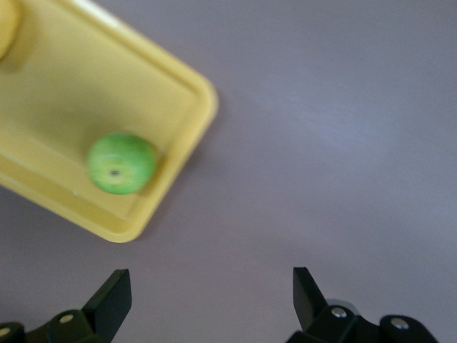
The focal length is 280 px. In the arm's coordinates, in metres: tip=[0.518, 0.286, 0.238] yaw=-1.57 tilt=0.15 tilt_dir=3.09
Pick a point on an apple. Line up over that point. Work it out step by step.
Apple: at (122, 163)
Going straight down, the gripper lands at: (222, 170)
Error right in the image ≈ -0.112 m
Error up in the image ≈ 0.029 m
Image right, in the arm's axes = (cos(yaw), sin(yaw)) = (cos(-1.57), sin(-1.57)) = (0.001, -1.000)
Image up, in the arm's axes = (-sin(yaw), cos(yaw)) = (1.000, 0.001)
Move = error right · image right + error up · image up = -0.112 · (0.001, -1.000) + 0.029 · (1.000, 0.001) = (0.029, 0.112) m
Goal = tip + move = (0.518, 0.286) + (0.029, 0.112) = (0.547, 0.398) m
Distance to move = √(0.029² + 0.112²) = 0.116 m
Lined up to begin with (within 0.02 m)? 0.116 ≥ 0.02, so no
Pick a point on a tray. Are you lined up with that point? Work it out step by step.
Tray: at (79, 86)
Going straight down, the gripper lands at: (222, 170)
Error right in the image ≈ -0.186 m
Error up in the image ≈ 0.118 m
Image right, in the arm's axes = (cos(yaw), sin(yaw)) = (cos(-1.57), sin(-1.57)) = (0.001, -1.000)
Image up, in the arm's axes = (-sin(yaw), cos(yaw)) = (1.000, 0.001)
Move = error right · image right + error up · image up = -0.186 · (0.001, -1.000) + 0.118 · (1.000, 0.001) = (0.118, 0.186) m
Goal = tip + move = (0.518, 0.286) + (0.118, 0.186) = (0.636, 0.472) m
Distance to move = √(0.118² + 0.186²) = 0.220 m
Lined up (within 0.02 m)? 0.220 ≥ 0.02, so no
